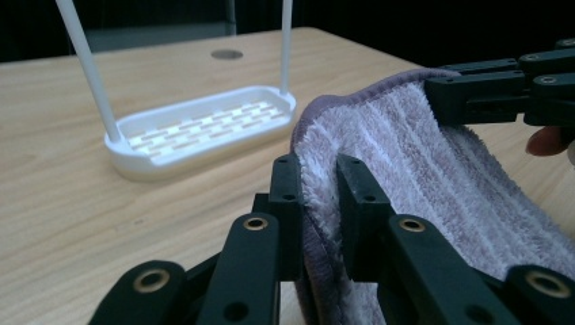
1. If I'm looking through this camera, how far away is point (174, 35)?
Somewhere near 159 cm.
2. What's the camera's distance to the cloth @ (434, 169)?
Around 14 cm.
3. How far apart are point (403, 228) and the cloth @ (434, 169) in real space, point to point?
Close to 8 cm.
4. From this vantage point, how far off is point (543, 207)?
Somewhere near 23 cm.
